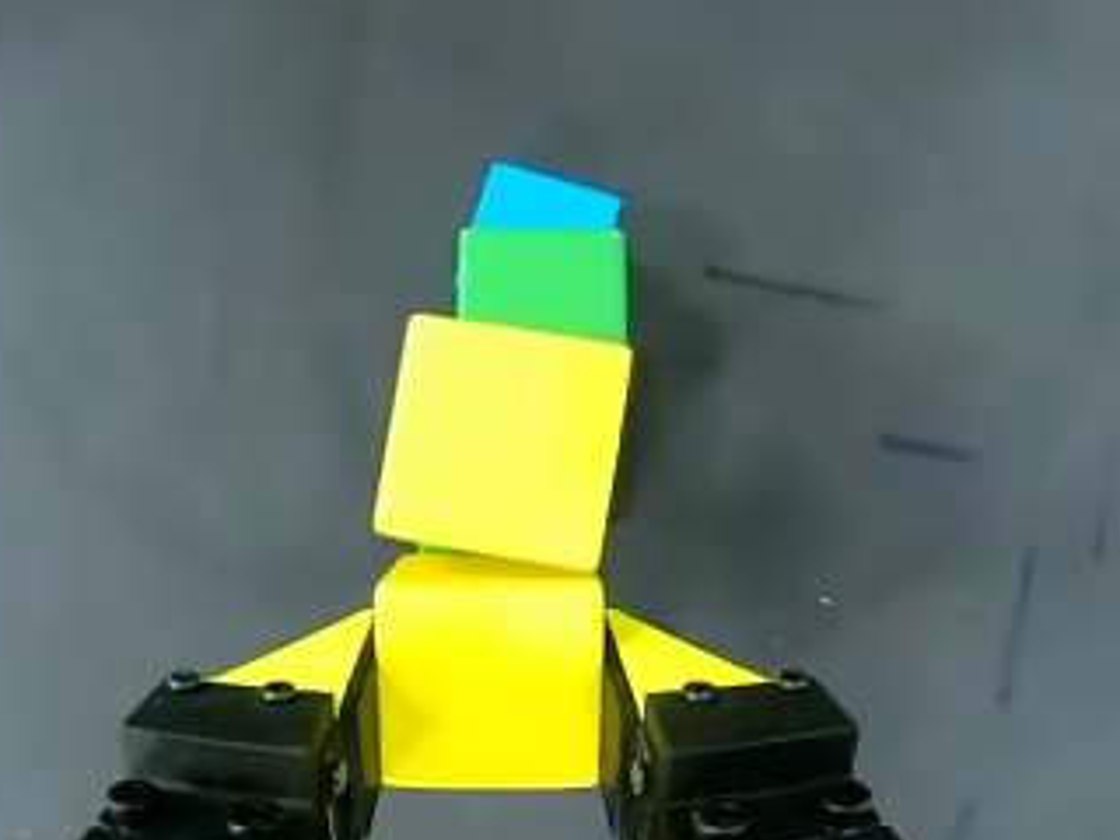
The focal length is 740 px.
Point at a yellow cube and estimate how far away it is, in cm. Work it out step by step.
Location: (505, 414)
Opposite edges: (484, 556), (520, 331)
Apparent span = sqrt((520 - 484)^2 + (556 - 331)^2) = 228 px
True span: about 3.0 cm
Distance = focal length * true span / apparent span = 740 * 3.0 / 228 = 9.7 cm
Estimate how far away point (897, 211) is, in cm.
19.2
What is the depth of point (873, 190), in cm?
19.3
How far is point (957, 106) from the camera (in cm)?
19.7
